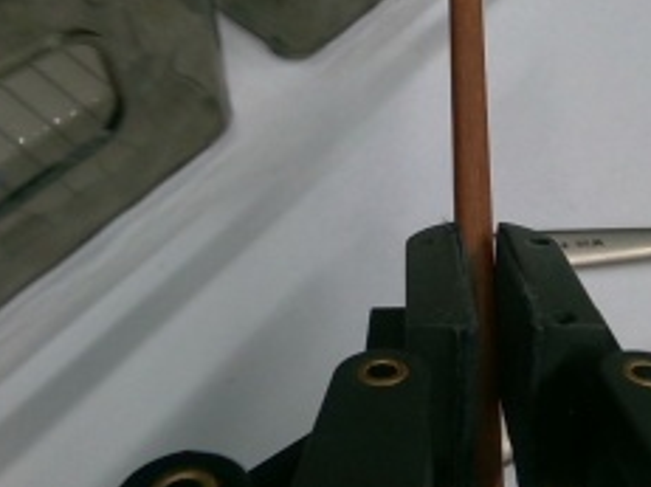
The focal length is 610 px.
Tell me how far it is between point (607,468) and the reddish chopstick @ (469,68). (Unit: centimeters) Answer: 7.3
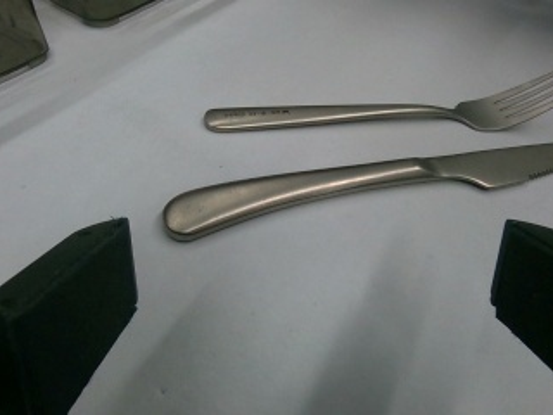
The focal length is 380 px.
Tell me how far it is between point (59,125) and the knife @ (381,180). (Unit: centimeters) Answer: 13.6
